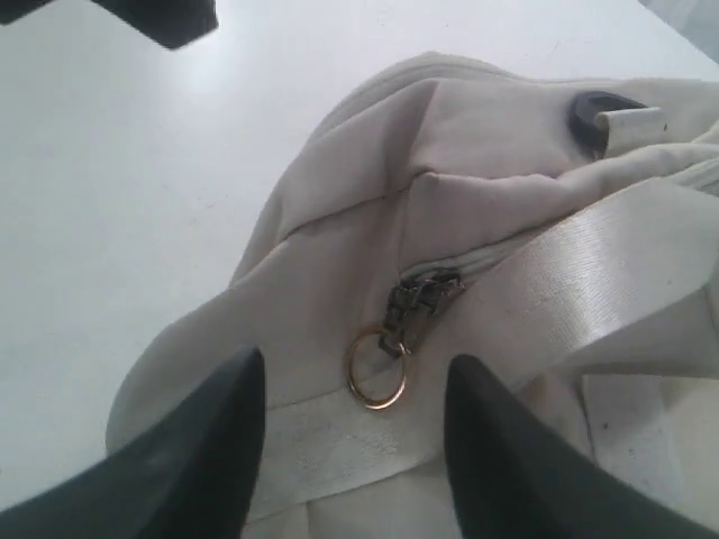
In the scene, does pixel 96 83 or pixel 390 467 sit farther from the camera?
pixel 96 83

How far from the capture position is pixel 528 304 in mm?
176

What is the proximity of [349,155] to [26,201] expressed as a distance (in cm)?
26.9

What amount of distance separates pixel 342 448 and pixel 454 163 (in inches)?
4.28

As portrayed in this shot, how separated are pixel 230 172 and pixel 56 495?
343 millimetres

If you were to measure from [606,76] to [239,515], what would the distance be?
0.523m

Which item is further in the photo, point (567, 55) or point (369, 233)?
point (567, 55)

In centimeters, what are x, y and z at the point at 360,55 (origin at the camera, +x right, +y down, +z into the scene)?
(0.2, -17.0, 49.9)

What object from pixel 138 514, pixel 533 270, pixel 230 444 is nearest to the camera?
pixel 138 514

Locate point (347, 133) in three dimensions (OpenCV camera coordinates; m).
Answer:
(-0.004, -0.040, 0.198)

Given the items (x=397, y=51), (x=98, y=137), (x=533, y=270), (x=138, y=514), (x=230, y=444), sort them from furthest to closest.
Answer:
1. (x=397, y=51)
2. (x=98, y=137)
3. (x=533, y=270)
4. (x=230, y=444)
5. (x=138, y=514)

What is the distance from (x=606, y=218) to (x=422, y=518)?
0.119 metres

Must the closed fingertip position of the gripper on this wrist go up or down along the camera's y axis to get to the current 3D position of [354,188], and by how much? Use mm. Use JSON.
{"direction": "up", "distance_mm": 52}

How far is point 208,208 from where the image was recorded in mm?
371

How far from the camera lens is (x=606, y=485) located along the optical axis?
0.241 ft

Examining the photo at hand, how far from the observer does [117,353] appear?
11.94 inches

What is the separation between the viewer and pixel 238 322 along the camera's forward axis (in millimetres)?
188

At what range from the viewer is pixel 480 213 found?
18.1 centimetres

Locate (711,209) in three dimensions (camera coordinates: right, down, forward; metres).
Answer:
(0.112, -0.011, 0.177)

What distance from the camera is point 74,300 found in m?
0.321

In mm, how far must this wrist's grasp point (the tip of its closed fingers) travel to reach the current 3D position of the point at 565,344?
78

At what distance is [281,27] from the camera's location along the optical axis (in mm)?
514

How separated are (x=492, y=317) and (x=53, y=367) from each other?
0.238 m

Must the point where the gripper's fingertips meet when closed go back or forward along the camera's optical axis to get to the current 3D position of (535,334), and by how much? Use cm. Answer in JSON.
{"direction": "forward", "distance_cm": 5.2}

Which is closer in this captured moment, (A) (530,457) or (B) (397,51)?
(A) (530,457)

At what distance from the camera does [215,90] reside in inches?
17.66

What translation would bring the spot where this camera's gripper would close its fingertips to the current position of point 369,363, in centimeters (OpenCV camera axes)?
(0.5, 1.3, 8.9)
